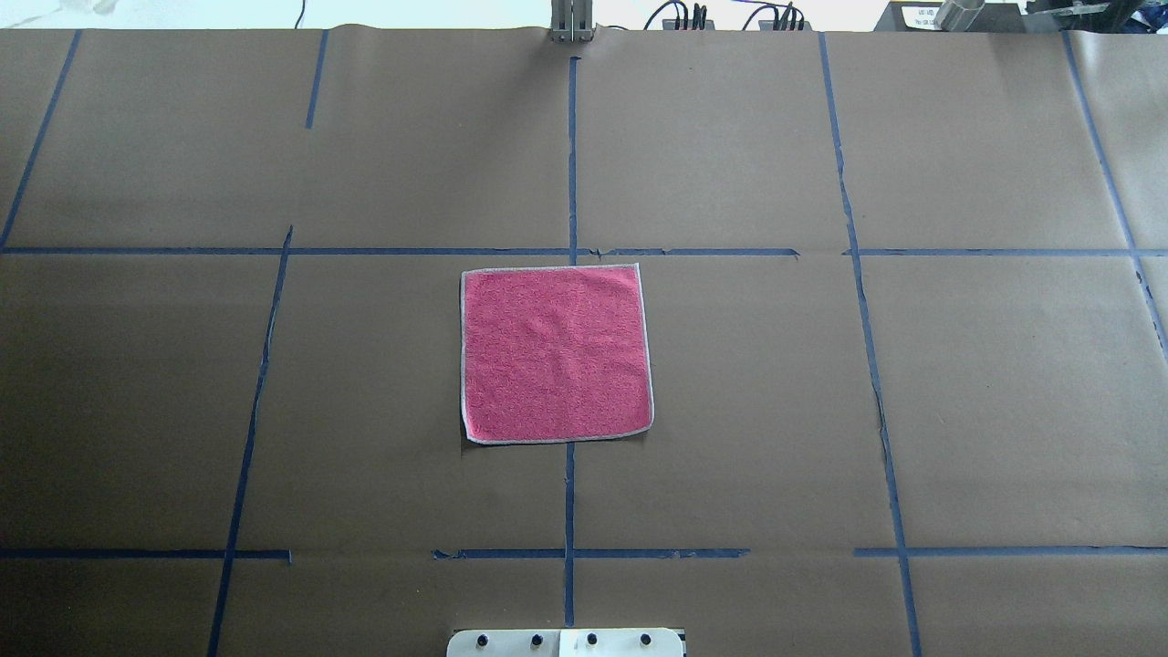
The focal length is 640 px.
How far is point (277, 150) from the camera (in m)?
0.946
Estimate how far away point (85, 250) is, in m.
0.892
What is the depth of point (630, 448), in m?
0.800
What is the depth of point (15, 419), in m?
0.798
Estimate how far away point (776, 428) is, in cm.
81.5
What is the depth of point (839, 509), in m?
0.776
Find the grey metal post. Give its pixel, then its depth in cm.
(572, 21), 99.1 cm
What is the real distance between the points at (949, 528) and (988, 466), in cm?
9.8
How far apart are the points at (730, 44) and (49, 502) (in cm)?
113.1
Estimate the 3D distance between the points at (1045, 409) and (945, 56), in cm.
58.1
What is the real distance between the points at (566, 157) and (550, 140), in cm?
4.3
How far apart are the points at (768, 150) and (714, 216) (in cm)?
14.6
